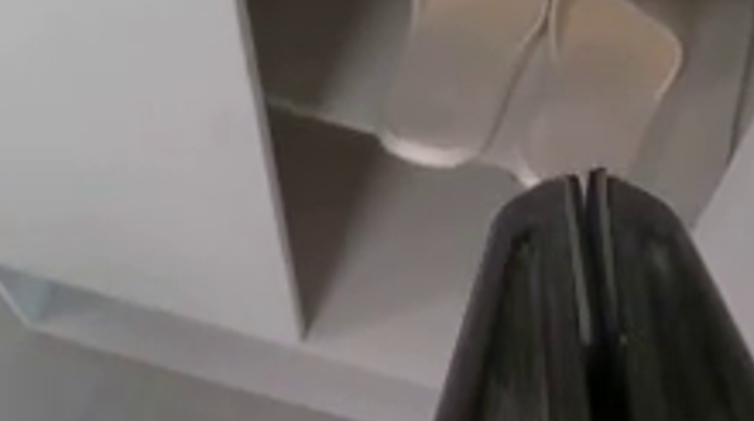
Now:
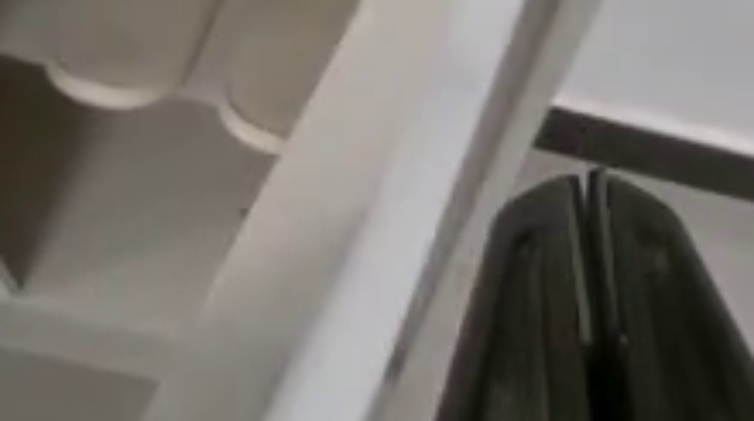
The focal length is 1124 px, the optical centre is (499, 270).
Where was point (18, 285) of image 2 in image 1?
[305, 332]
